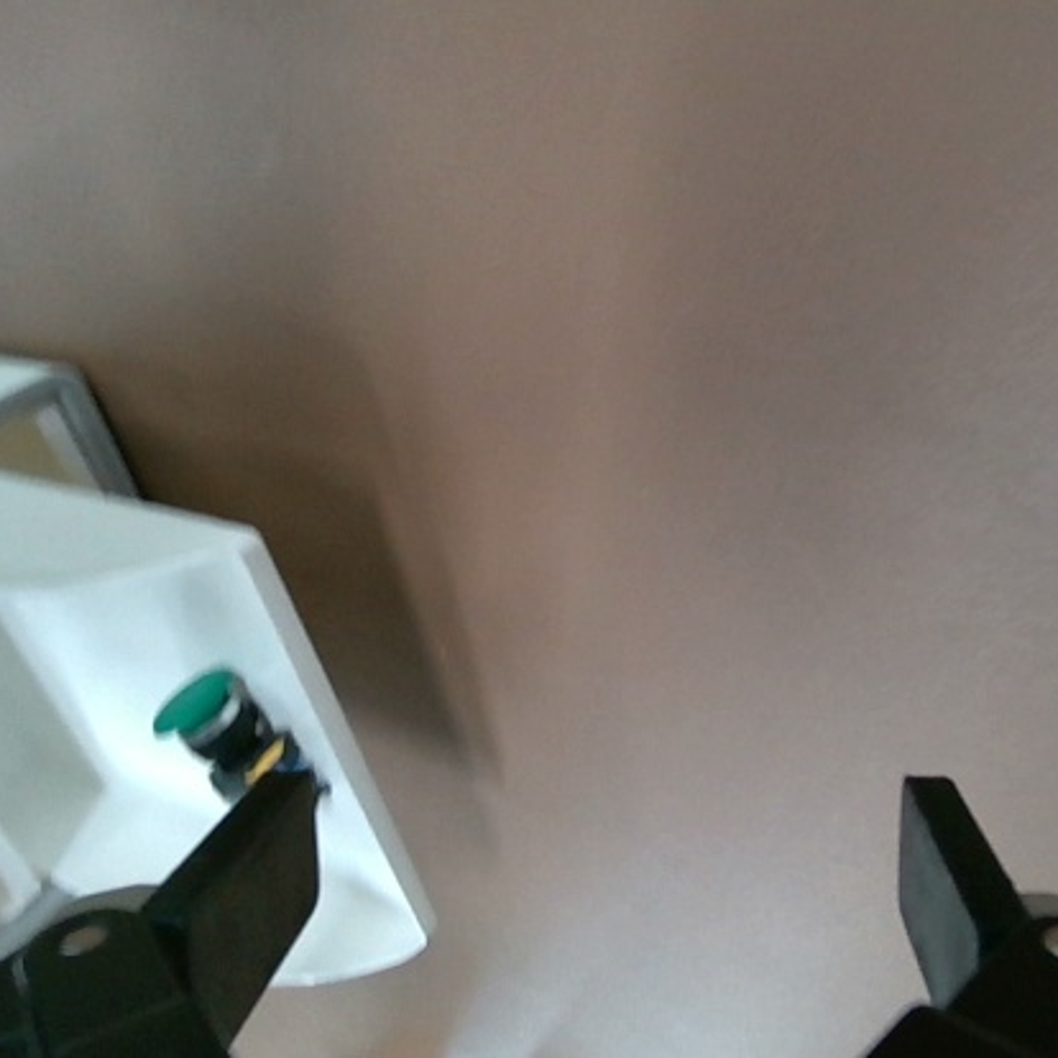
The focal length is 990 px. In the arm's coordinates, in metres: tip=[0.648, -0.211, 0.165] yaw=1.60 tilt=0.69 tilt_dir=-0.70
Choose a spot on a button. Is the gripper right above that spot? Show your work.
Button: pixel (205, 709)
Going straight down, the gripper lands at: (916, 377)
Error right in the image ≈ -0.273 m
Error up in the image ≈ -0.190 m
Image right, in the arm's axes = (cos(yaw), sin(yaw)) = (cos(1.60), sin(1.60)) = (-0.029, 1.000)
Image up, in the arm's axes = (-sin(yaw), cos(yaw)) = (-1.000, -0.029)
Move = error right * image right + error up * image up = -0.273 * (-0.029, 1.000) + (-0.190) * (-1.000, -0.029) = (0.198, -0.267) m
New position = tip + move = (0.648, -0.211) + (0.198, -0.267) = (0.846, -0.478) m
Length of the move = sqrt(0.198^2 + (-0.267)^2) = 0.332 m
Lined up (within 0.02 m)? 0.332 >= 0.02, so no
